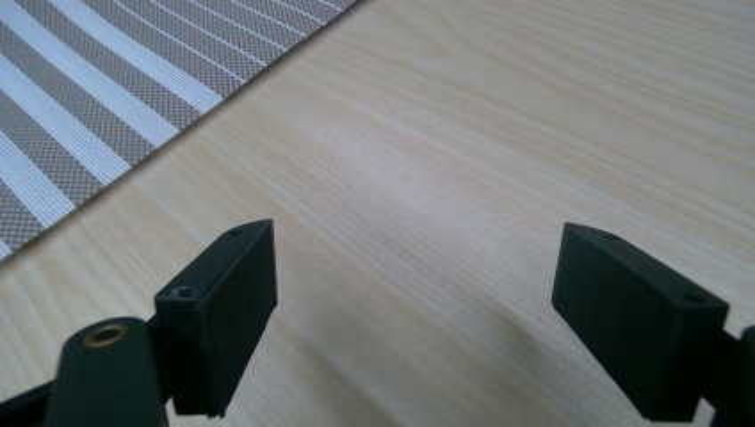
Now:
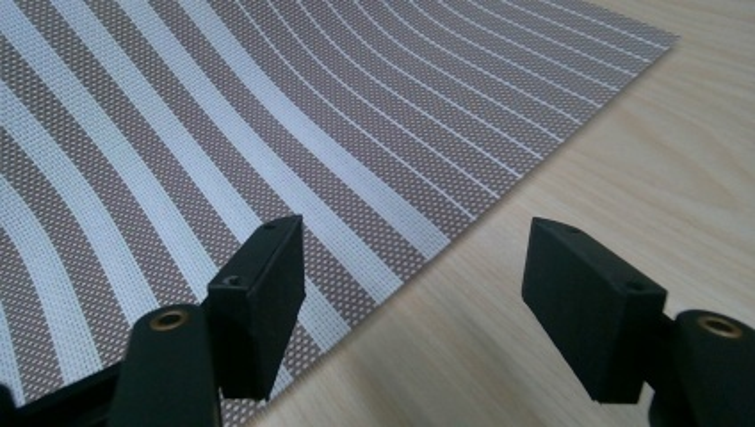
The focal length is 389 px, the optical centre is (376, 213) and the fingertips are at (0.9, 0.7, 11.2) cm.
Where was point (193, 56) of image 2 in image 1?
out of view
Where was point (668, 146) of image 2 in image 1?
[408, 22]
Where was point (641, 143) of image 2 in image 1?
[389, 22]
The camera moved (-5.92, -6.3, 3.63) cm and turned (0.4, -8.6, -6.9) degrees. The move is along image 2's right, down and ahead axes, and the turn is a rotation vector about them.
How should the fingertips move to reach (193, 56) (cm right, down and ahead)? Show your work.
Same point in image 1: out of view, so can't triangulate
Depth by eye: about 19.8 cm
Right of the camera = (x - centre x) * depth / focal length = (193 - 376) * 19.8 / 389 = -9.3 cm
Down from the camera = (y - centre y) * depth / focal length = (56 - 213) * 19.8 / 389 = -8.0 cm
From the fingertips = (right, down, depth) - fingertips = (-9.3, -8.0, 19.8) - (0.9, 0.7, 11.2) = (-10.2, -8.7, 8.6) cm
Would the fingertips close on that exact spot? no
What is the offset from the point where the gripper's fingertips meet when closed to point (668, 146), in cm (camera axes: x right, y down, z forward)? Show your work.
Same point in image 1: (408, 22)
Lens distortion: small
Without the rotation = (408, 22) rotated by (-0.4, 8.6, 6.9) degrees = (491, 29)
Disparity in x = 491 - 668 = -177 px
Pixels from centre = 491 - 376 = 115 px
Depth = (focal length * move right - pixels from centre * move ahead) / disparity = (389 * (-5.92) - 115 * 3.63) / (-177) = (-2302.88 - 417.45) / (-177) = -2720.33 / (-177) = 15.4 cm
Right of the camera = (x - centre x) * depth / focal length = (668 - 376) * 15.4 / 389 = 11.6 cm
Down from the camera = (y - centre y) * depth / focal length = (146 - 213) * 15.4 / 389 = -2.7 cm
From the fingertips = (right, down, depth) - fingertips = (11.6, -2.7, 15.4) - (0.9, 0.7, 11.2) = (10.7, -3.4, 4.2) cm
Would the fingertips close on that exact spot? no
